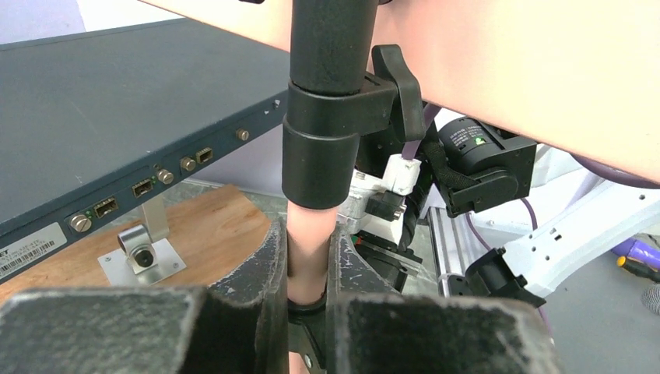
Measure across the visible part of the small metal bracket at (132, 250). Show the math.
True size ≈ 11.5 cm
Endpoints: (101, 265), (167, 234)
Size in the image = √((167 - 101)² + (265 - 234)²) = 73 px
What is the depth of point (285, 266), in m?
0.092
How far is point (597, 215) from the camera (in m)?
0.366
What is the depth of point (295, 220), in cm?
10.9
